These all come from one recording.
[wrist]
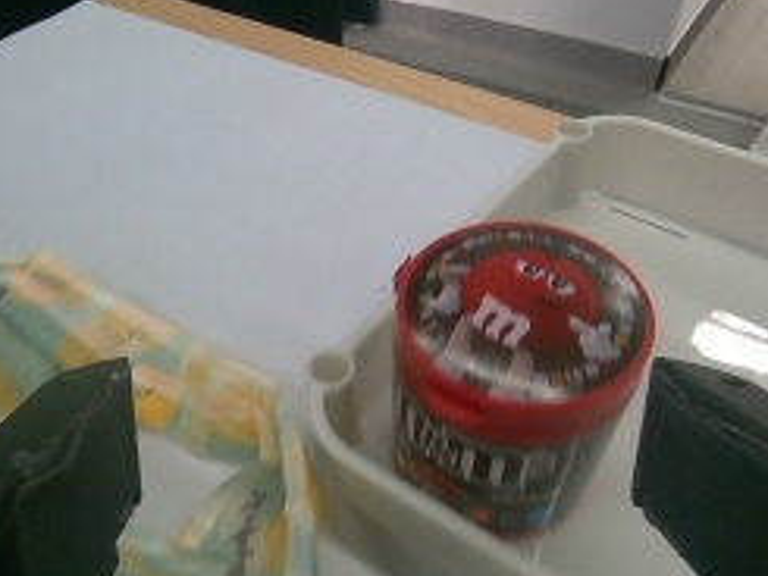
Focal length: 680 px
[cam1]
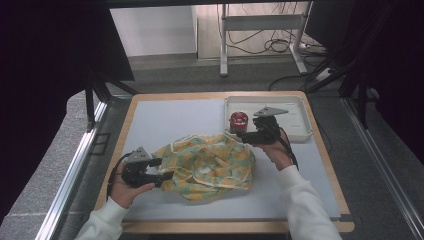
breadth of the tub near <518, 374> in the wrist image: 5.9 cm.
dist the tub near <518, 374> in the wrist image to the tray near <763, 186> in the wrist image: 18.5 cm.
